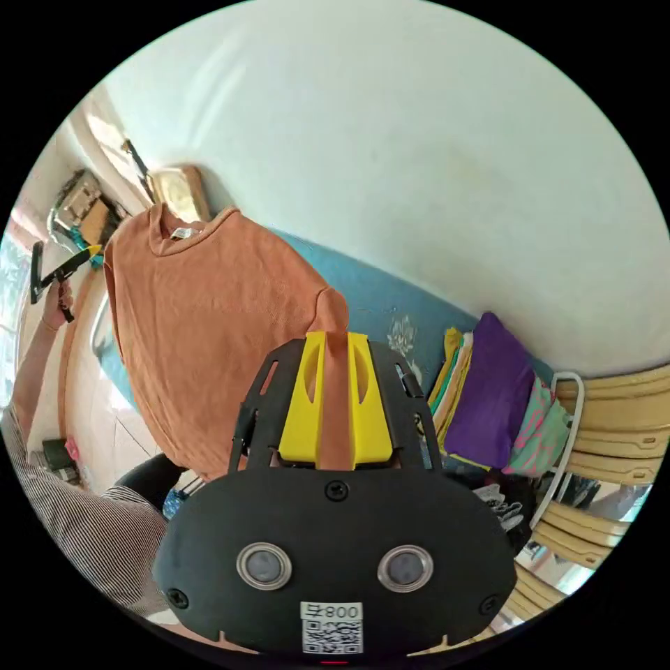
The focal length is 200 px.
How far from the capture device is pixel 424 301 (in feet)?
2.74

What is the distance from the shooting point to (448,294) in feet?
2.59

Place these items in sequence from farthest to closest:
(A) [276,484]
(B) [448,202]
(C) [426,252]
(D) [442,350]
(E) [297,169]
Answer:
(D) [442,350], (C) [426,252], (E) [297,169], (B) [448,202], (A) [276,484]

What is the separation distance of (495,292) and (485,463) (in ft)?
2.13

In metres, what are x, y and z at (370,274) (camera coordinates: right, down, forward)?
(0.149, -0.294, 0.844)

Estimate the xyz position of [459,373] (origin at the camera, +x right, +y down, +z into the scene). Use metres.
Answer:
(0.446, 0.119, 0.627)

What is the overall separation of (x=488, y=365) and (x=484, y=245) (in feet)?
1.34

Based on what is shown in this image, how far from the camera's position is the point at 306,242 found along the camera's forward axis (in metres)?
0.86

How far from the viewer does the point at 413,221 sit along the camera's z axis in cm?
53.7

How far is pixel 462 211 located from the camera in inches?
16.20

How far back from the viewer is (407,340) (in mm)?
798

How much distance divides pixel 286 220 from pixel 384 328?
66.2 cm

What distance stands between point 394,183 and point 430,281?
1.505 ft

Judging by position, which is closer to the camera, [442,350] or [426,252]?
[426,252]

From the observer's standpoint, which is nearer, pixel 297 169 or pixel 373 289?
pixel 297 169

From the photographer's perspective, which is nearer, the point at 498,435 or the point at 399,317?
the point at 498,435

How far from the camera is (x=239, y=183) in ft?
2.05

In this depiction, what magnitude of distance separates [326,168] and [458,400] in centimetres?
86.2

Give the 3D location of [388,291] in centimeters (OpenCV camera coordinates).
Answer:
(22.7, -21.5, 83.4)

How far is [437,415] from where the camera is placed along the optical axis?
24.04 inches

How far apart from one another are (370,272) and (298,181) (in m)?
0.48

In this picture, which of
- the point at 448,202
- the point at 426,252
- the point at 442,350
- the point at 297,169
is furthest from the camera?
the point at 442,350

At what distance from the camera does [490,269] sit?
527mm
